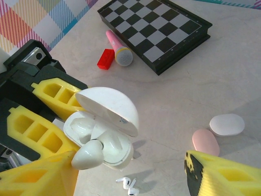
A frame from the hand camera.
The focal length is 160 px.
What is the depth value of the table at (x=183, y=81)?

Seen from the camera, the table at (x=183, y=81) lies at a depth of 400mm.

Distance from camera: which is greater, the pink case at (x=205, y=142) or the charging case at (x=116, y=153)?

Looking at the pink case at (x=205, y=142) and the charging case at (x=116, y=153), the one further back is the pink case.

